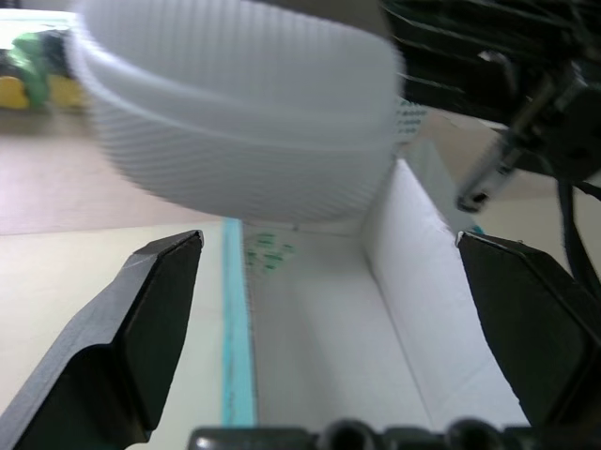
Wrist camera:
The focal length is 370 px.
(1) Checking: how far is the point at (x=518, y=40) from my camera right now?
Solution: 9.8 cm
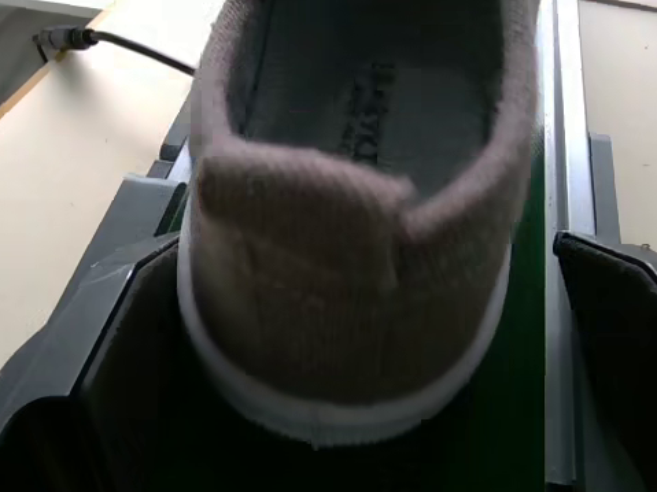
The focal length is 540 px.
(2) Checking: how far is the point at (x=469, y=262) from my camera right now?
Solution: 6.4 cm
